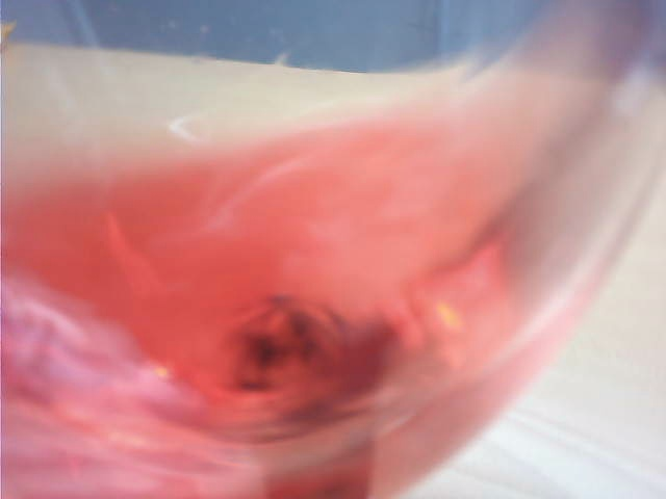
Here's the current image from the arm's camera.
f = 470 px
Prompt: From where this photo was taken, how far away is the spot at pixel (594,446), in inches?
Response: Approximately 8.8 inches.

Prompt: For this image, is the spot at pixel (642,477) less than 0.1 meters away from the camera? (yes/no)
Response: No.

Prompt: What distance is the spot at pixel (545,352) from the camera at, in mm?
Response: Approximately 263 millimeters.

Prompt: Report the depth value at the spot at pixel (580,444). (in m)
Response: Approximately 0.225 meters.

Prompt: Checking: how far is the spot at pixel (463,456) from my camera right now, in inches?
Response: Approximately 8.8 inches.

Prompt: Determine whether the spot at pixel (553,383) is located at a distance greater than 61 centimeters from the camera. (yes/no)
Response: No.

